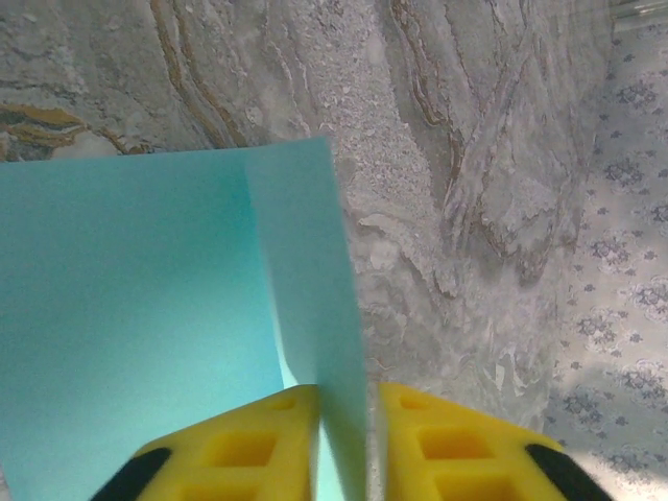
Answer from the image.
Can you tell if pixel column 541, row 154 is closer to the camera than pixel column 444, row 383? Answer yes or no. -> No.
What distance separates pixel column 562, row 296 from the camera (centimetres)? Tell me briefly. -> Roughly 52.0 centimeters.
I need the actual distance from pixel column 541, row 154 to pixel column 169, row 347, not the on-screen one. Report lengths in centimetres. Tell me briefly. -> My estimate is 36.9 centimeters.
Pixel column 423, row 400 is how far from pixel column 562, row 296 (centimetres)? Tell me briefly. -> roughly 51.6 centimeters
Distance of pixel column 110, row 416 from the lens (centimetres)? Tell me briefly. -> Roughly 10.8 centimeters from the viewpoint.
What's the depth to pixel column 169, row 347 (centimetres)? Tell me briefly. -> Close to 11.6 centimeters.
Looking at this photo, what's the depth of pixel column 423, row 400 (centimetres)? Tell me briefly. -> Depth: 8.0 centimeters.
